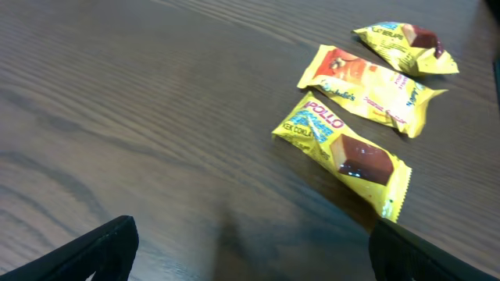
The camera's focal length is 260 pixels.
How much do the fingers need to go left or right to get in line with the yellow Apollo packet @ x=369, y=168? No need to be exact.
Right: 9 cm.
What is the forward (approach-axis) distance from the jaw tips to the yellow Apollo packet @ x=369, y=168? No need to be exact.
9 cm.
